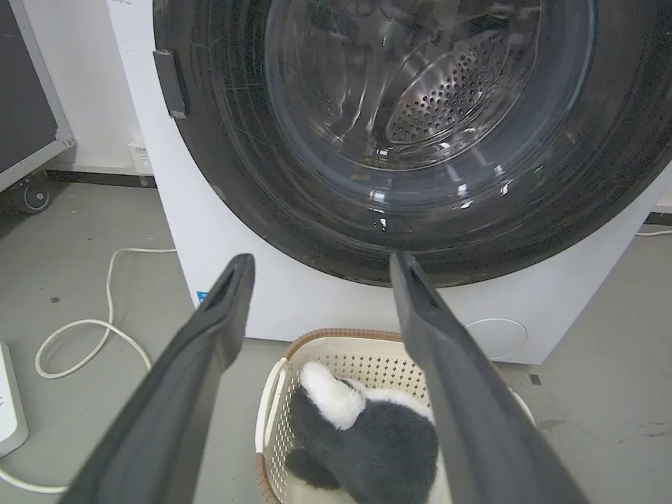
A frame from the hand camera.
Operator: I'd like the distance from the camera to the surface at x=118, y=108. Roughly is fine.
Robot: 94 cm
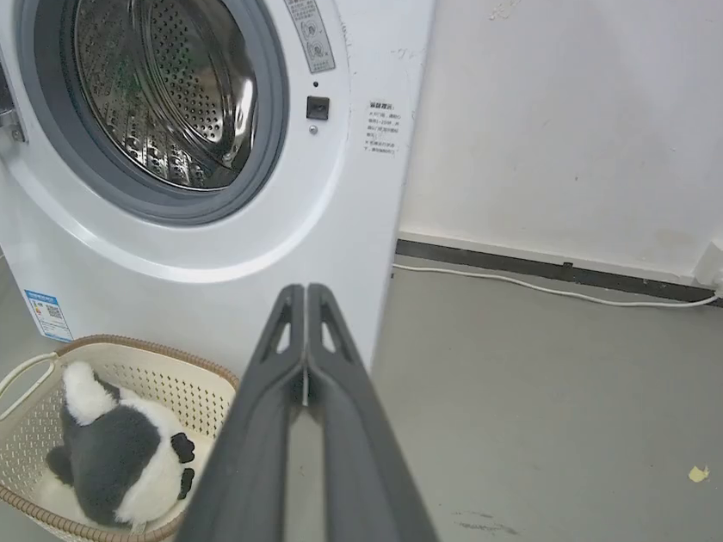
Operator: I'd like the distance from the camera to the surface at x=16, y=433. Roughly is fine.
Robot: 47 cm
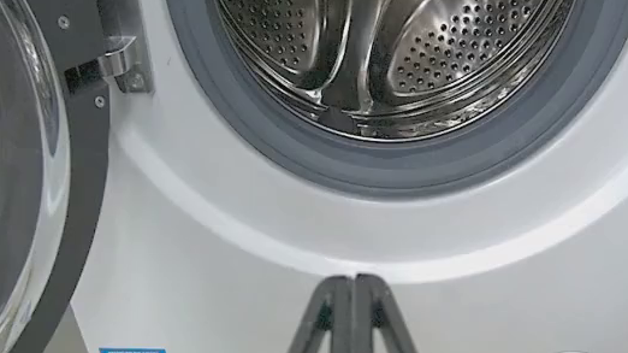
Operator: I'd like the distance from the camera to the surface at x=511, y=171. Roughly is fine.
Robot: 48 cm
